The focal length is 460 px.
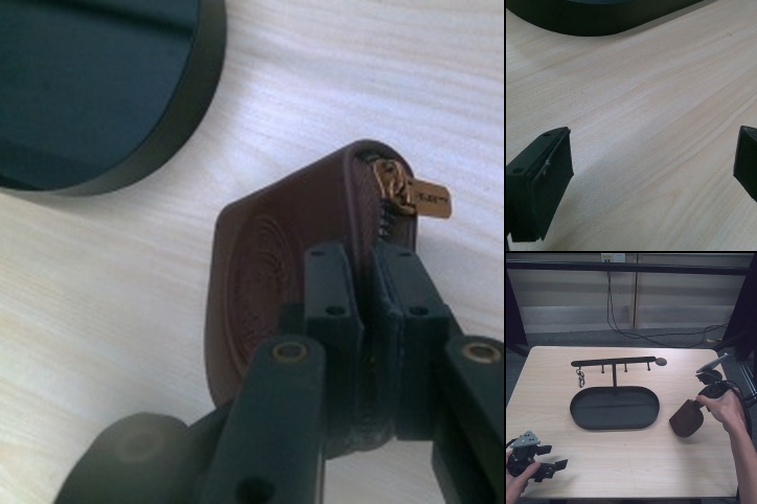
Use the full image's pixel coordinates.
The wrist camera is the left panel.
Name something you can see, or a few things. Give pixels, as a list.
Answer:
- brown pouch (265, 274)

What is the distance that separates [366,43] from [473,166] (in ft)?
0.231

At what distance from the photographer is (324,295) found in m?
0.084

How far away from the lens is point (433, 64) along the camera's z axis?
0.600 ft

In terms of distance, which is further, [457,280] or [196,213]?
[196,213]

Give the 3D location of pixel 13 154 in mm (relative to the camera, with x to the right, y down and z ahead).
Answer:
(-116, -48, 243)

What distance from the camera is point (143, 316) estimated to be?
8.90 inches

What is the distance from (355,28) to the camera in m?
0.192

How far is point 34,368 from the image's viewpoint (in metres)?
0.245

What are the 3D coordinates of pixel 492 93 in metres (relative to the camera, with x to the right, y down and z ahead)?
(0.099, -0.066, 0.176)

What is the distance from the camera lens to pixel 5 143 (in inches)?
9.62

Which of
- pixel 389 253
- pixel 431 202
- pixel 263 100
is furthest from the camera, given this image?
pixel 263 100

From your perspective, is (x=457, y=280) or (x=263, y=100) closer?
(x=457, y=280)

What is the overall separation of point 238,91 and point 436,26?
90mm

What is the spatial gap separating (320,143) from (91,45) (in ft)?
0.392

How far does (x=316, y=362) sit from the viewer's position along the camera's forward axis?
2.69 inches

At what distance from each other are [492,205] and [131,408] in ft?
0.626

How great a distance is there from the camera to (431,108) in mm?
184
